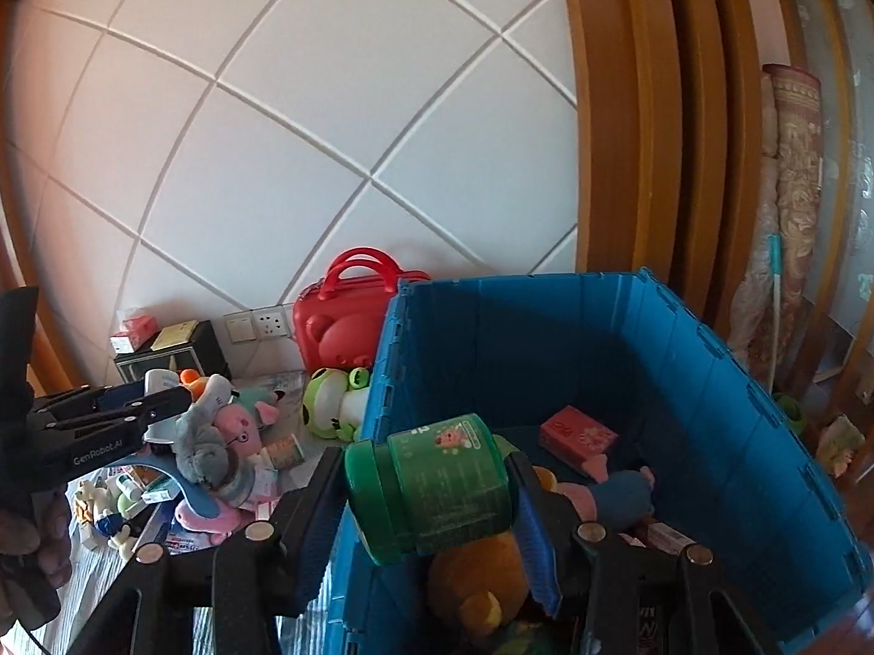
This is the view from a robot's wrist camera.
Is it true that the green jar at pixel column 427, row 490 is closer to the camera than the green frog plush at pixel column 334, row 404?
Yes
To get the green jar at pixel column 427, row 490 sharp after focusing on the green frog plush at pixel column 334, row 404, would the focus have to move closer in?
Yes
